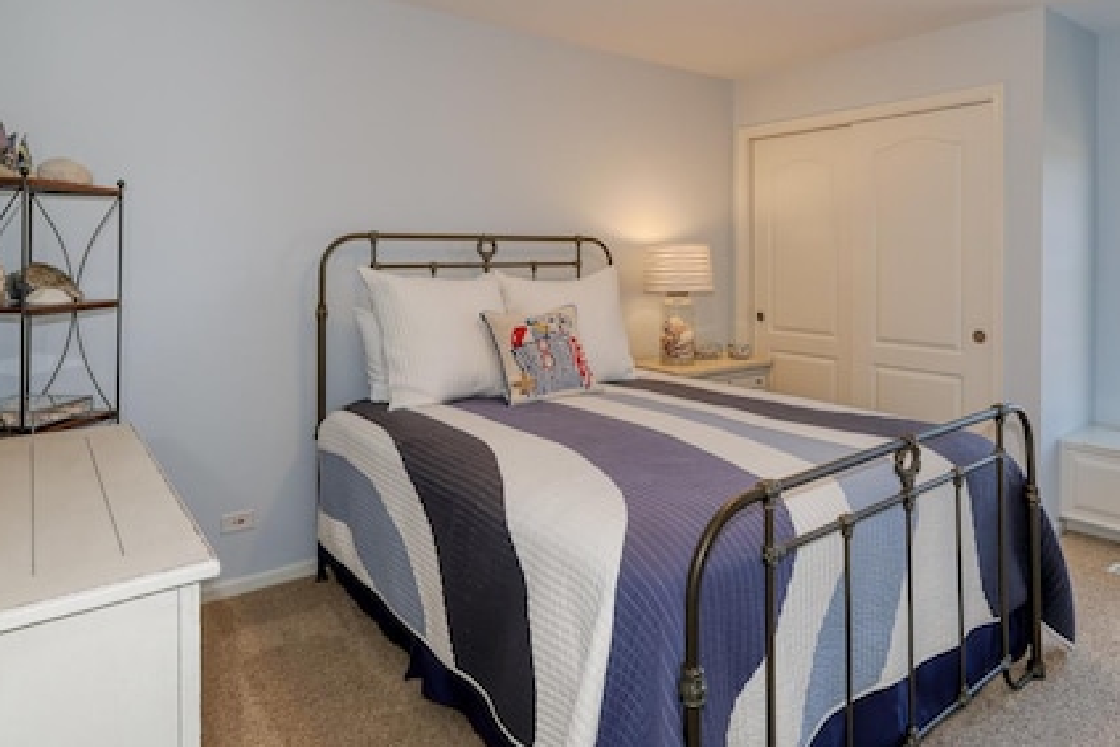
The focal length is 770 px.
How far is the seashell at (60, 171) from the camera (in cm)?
226.4
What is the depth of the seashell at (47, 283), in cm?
222.8
